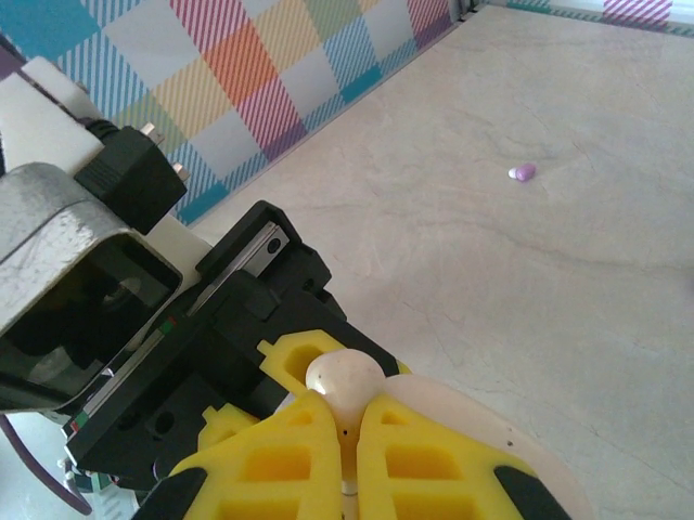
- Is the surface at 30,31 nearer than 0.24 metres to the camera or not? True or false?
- false
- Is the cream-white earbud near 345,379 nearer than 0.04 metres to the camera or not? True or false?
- false
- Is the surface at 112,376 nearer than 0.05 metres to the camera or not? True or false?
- false
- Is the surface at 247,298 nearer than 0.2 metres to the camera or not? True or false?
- true
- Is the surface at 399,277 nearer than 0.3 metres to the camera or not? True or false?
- false
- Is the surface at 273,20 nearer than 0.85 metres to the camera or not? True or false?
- true
